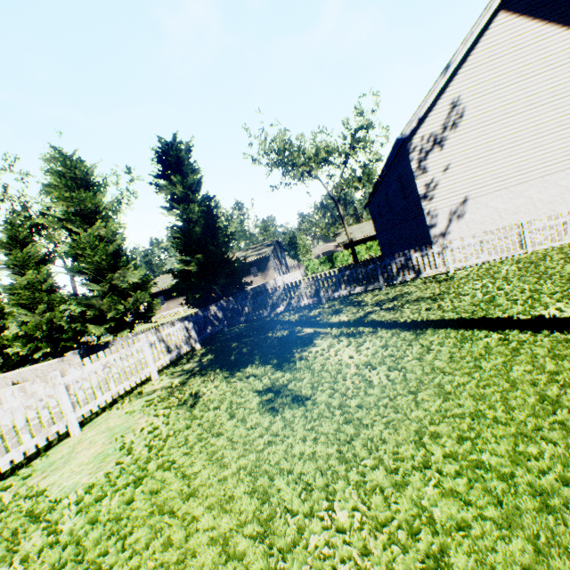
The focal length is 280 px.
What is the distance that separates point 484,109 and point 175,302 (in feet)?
130

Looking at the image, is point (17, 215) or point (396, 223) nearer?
point (396, 223)

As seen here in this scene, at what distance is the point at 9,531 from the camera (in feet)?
11.3

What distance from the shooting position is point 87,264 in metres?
17.5

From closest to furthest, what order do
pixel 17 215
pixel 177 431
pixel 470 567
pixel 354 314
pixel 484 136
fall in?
pixel 470 567, pixel 177 431, pixel 354 314, pixel 484 136, pixel 17 215

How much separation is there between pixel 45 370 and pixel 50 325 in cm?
334

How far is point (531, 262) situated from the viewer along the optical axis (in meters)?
8.77

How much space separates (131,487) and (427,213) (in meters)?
13.4

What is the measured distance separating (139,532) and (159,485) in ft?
1.97

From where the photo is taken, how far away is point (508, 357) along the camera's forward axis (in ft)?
12.8

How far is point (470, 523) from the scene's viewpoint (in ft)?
6.49

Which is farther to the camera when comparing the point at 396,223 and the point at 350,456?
the point at 396,223

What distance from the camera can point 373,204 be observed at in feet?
88.2

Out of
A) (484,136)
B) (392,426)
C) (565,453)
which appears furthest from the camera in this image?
(484,136)

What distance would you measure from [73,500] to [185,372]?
15.4ft

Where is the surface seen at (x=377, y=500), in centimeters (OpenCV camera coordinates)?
(77, 179, 237)

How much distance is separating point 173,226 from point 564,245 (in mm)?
18482

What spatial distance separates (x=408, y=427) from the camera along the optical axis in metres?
3.13

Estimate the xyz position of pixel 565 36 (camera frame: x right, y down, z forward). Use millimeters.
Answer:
(10676, -9424, 10828)

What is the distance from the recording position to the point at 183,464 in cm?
375

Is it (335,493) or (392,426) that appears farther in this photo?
(392,426)

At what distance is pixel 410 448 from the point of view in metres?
2.77

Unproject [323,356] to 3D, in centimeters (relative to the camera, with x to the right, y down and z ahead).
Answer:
(83, 153, 608)
